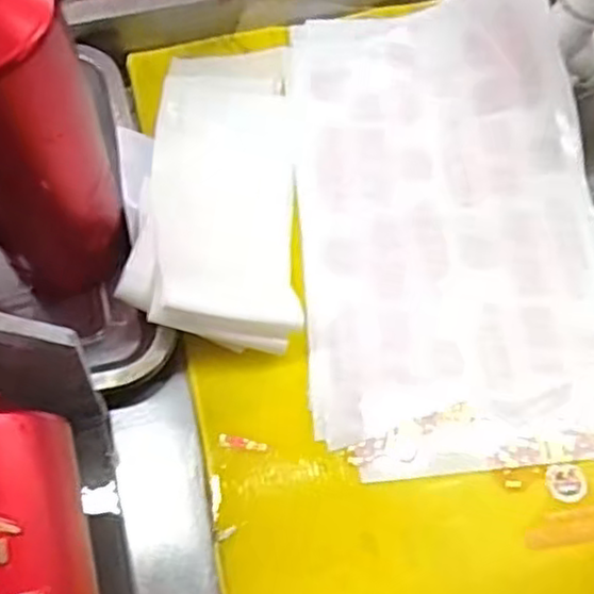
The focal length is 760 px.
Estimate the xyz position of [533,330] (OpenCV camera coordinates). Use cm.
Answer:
(13.3, 2.0, 44.7)

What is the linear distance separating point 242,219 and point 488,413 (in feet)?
0.603

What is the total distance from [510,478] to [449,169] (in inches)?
8.02

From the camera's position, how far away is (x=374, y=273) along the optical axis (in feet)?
1.529

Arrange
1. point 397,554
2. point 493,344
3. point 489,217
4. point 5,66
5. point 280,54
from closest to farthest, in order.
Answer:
point 5,66 → point 397,554 → point 493,344 → point 489,217 → point 280,54

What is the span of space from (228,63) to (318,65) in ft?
0.209

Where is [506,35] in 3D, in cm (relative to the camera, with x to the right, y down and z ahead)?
(13.5, -17.0, 53.2)

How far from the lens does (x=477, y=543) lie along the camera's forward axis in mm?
391

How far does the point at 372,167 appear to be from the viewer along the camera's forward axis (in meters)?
0.509

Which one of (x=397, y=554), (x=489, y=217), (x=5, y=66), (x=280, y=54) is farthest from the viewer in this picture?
(x=280, y=54)

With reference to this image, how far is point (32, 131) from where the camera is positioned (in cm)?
33.5

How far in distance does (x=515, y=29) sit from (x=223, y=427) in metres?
0.326

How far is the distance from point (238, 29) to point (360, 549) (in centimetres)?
37.8

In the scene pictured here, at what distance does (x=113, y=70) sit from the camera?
516 mm

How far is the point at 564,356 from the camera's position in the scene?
438 millimetres

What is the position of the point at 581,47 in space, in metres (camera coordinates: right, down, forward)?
(0.174, -0.153, 0.506)

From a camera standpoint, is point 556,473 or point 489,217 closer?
point 556,473

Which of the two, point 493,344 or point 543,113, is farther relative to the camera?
point 543,113

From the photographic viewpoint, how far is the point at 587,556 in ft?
1.267

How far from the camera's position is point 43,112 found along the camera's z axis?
0.334 m

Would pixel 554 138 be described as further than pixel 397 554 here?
Yes

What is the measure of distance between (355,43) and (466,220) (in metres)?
0.168

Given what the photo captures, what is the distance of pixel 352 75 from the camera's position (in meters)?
0.550
